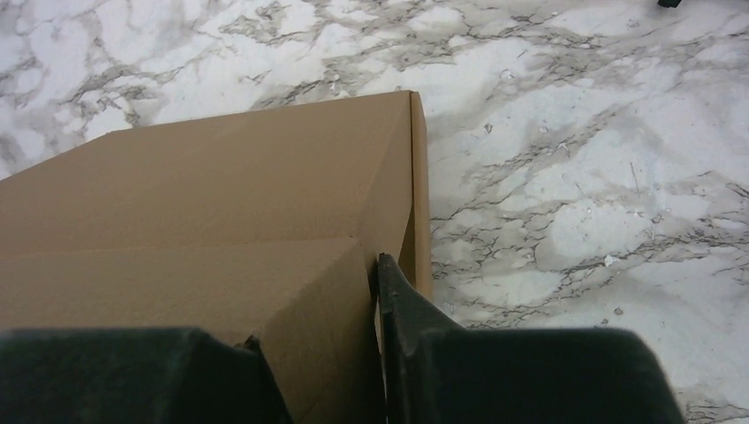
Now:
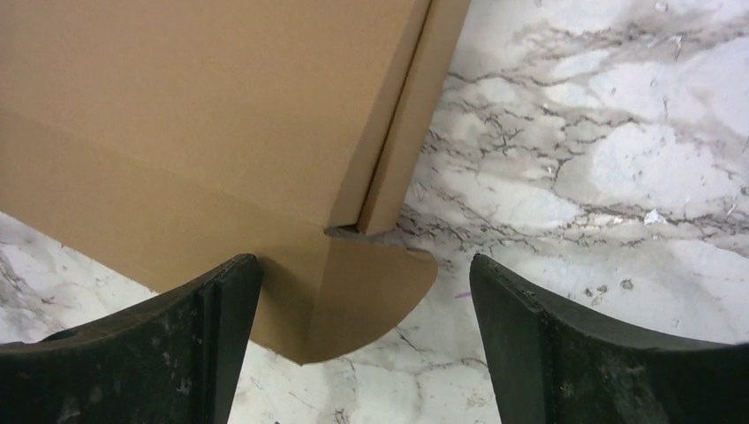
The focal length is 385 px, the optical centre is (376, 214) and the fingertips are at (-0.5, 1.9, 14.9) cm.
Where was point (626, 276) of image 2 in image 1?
[615, 306]
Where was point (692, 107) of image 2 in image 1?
[594, 182]
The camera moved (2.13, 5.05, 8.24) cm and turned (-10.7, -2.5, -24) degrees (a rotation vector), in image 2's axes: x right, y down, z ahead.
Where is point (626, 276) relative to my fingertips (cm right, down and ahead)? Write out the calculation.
Same point in image 1: (615, 306)
Lens distortion: small
With the camera's turn undone = (615, 306) rotated by (10.7, 2.5, 24) degrees = (583, 325)
Parallax in y = 325 - 276 = 49 px
Pixels from centre = 325 - 214 = 111 px
Depth = (focal length · move down - pixels from centre · move ahead) / parallax = (385 · 5.05 - 111 · 8.24) / 49 = (1944.25 - 914.64) / 49 = 1029.61 / 49 = 21.0 cm
Right of the camera ≈ 13.8 cm
Down from the camera ≈ 3.4 cm
From the fingertips = (right, down, depth) - fingertips = (13.8, 3.4, 21.0) - (-0.5, 1.9, 14.9) = (14.3, 1.5, 6.1) cm
Between the fingers? no
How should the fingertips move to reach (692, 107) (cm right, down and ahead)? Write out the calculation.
Same point in image 1: (594, 182)
Lens distortion: small
With the camera's turn undone = (594, 182) rotated by (10.7, 2.5, 24) degrees = (628, 208)
Parallax in y = 208 - 107 = 101 px
Pixels from centre = 208 - 214 = -6 px
Depth = (focal length · move down - pixels from centre · move ahead) / parallax = (385 · 5.05 - (-6) · 8.24) / 101 = (1944.25 - (-49.44)) / 101 = 1993.69 / 101 = 19.7 cm
Right of the camera ≈ 16.4 cm
Down from the camera ≈ -5.6 cm
From the fingertips = (right, down, depth) - fingertips = (16.4, -5.6, 19.7) - (-0.5, 1.9, 14.9) = (16.9, -7.5, 4.8) cm
Between the fingers? no
